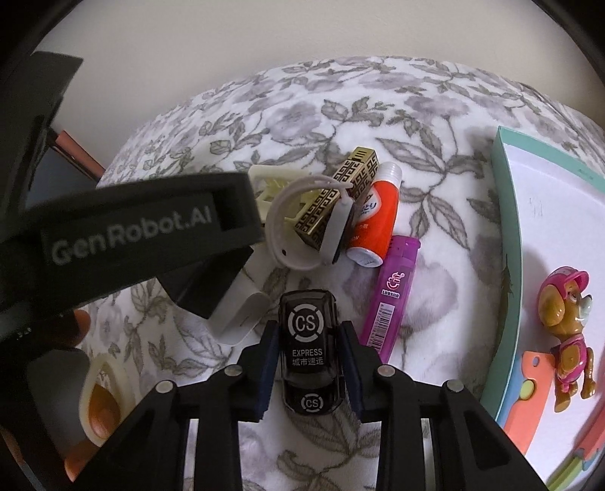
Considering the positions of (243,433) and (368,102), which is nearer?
(243,433)

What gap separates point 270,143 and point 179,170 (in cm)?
14.0

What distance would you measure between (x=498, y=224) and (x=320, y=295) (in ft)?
0.42

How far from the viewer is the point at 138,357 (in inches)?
6.72

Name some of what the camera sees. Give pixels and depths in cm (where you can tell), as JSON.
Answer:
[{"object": "gold patterned box", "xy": [348, 172], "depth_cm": 14.1}, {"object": "purple lighter", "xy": [393, 298], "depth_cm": 11.5}, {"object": "orange-white tube", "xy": [374, 219], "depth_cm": 12.1}, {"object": "toy dog", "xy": [567, 325]}, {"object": "black toy car", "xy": [307, 339], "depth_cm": 10.5}, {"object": "charger", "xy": [234, 302], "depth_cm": 12.6}]

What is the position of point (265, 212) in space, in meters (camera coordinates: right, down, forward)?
(-0.030, -0.039, 0.164)

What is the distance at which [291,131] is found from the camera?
20.6 centimetres

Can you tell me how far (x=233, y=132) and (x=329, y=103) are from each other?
0.12 m

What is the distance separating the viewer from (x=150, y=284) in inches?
7.72

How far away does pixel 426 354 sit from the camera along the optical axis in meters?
0.11

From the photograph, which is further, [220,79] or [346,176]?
[220,79]

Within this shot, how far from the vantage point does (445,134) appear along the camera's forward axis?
0.492 feet

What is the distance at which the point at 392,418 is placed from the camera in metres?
0.05

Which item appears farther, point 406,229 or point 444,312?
point 406,229

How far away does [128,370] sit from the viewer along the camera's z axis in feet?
0.56

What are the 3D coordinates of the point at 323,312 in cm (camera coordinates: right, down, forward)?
(0.8, 2.2, 10.8)

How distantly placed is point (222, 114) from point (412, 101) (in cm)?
26.6

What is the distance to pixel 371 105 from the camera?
0.615ft
